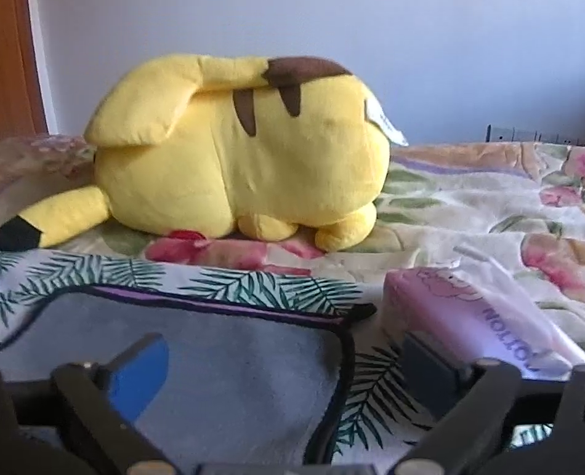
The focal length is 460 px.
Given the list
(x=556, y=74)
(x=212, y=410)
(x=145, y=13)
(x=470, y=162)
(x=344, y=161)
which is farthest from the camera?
(x=145, y=13)

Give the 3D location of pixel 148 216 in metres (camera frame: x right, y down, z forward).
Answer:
(-0.173, -0.025, 0.530)

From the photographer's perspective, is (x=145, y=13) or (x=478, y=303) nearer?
(x=478, y=303)

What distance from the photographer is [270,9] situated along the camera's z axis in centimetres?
135.8

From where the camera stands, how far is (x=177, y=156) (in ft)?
1.680

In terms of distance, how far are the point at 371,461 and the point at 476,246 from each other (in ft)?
1.071

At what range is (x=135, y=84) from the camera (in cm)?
49.7

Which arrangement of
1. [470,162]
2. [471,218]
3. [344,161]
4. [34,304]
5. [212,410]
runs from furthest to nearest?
[470,162], [471,218], [344,161], [34,304], [212,410]

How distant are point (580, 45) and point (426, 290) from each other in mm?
1347

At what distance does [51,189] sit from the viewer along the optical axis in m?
0.687

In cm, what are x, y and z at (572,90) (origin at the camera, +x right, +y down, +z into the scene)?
(92.3, -48.2, 123.8)

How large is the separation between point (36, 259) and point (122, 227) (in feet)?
0.413

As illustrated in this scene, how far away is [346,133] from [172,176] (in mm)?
205

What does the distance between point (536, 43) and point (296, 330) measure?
1.332 meters

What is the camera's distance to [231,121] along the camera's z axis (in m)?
0.520

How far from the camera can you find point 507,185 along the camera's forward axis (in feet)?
2.098

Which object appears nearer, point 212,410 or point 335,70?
point 212,410

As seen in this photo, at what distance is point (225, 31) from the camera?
1.424 meters

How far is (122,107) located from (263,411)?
0.377 meters

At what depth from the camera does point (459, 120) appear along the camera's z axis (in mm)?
1394

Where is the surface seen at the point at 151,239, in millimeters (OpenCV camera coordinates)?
(-173, 3, 541)

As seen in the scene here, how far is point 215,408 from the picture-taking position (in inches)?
11.46

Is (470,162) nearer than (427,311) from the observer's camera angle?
No
